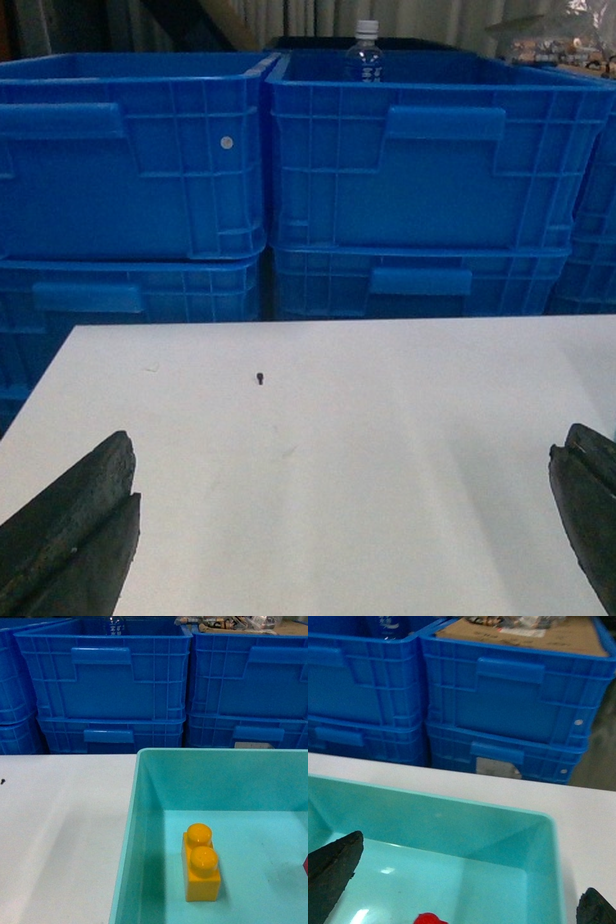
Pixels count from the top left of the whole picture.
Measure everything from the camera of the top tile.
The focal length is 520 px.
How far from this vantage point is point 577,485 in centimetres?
9.5

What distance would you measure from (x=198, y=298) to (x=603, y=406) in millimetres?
360

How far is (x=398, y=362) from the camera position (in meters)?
0.449

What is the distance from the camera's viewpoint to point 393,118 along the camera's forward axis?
0.451 m

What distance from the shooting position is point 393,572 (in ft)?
0.909

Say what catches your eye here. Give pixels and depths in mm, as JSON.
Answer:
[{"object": "bare white table", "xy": [331, 387], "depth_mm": 423}]

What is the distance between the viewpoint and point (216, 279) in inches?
19.33

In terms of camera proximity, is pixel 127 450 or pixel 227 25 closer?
pixel 127 450

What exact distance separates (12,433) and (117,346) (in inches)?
4.70

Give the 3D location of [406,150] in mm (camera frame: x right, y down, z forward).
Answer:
(89, -143, 477)

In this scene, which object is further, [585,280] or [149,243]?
[585,280]

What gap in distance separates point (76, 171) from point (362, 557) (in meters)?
0.380

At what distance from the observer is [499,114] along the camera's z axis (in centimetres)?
44.9

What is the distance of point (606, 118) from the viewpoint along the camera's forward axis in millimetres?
471

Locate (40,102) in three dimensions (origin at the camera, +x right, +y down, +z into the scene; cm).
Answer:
(-21.6, -16.7, 42.1)

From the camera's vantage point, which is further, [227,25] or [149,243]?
[227,25]

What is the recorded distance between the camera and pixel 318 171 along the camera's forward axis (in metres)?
0.489

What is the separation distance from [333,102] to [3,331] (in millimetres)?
394
